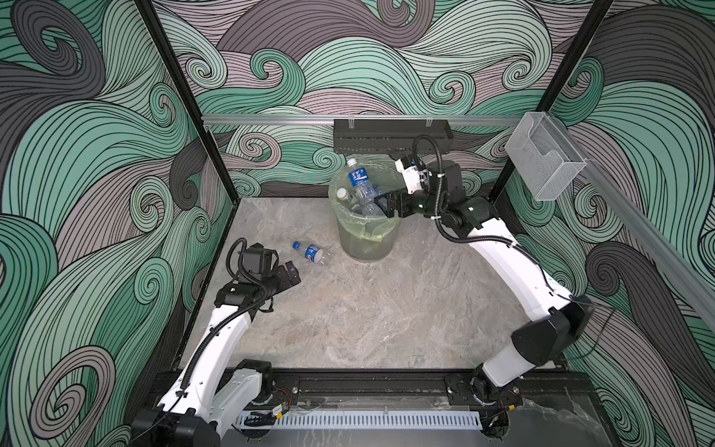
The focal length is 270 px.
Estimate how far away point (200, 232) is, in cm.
100.2
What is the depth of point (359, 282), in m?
0.97
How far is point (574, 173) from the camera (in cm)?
76.7
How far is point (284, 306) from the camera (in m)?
0.92
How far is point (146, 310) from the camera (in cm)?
74.8
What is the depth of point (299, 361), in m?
0.80
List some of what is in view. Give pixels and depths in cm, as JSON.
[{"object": "white slotted cable duct", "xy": [318, 419], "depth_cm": 71.1}, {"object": "black base rail", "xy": [343, 390], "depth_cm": 76.5}, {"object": "grey mesh waste bin", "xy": [357, 246], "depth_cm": 96.5}]
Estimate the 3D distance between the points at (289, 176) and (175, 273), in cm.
57.8
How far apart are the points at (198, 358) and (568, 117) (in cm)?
115.1
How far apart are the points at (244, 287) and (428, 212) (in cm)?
43.2
